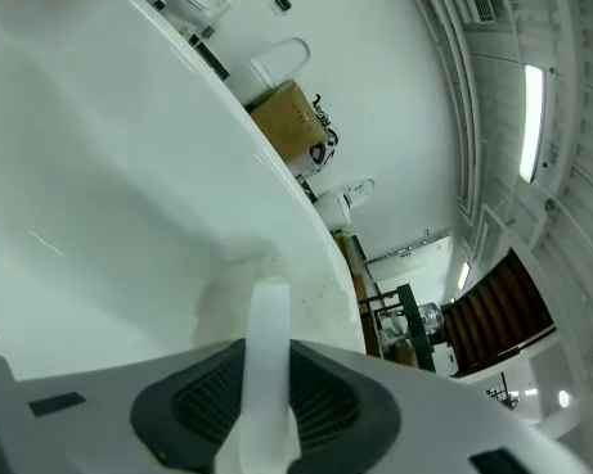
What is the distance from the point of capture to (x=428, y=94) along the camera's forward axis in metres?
1.888

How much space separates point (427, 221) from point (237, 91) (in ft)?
11.975

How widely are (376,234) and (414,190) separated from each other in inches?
41.08

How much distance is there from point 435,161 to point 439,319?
2408 millimetres

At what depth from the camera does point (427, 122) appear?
7.032 ft

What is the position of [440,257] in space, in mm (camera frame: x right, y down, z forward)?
(3322, 454, 4041)

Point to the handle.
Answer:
[269, 357]

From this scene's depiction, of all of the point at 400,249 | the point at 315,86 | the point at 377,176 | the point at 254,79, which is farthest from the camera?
the point at 400,249

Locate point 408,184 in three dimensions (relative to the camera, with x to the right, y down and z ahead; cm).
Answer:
(173.4, -80.6, 281.2)

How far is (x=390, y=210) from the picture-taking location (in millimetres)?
3164

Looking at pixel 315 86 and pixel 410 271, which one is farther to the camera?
pixel 410 271

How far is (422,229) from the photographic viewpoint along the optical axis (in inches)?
137.61

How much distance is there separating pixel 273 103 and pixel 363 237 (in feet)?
9.302

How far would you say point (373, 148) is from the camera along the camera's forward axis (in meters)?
2.427

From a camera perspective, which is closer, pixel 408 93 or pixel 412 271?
pixel 408 93

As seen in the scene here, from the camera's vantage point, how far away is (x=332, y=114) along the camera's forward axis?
2.120 metres

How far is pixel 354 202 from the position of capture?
2945 mm

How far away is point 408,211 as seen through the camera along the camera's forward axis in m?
3.193
